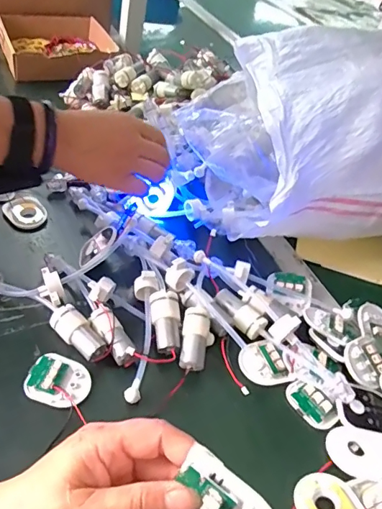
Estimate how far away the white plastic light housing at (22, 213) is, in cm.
60.5
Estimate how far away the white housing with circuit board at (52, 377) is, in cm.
43.8
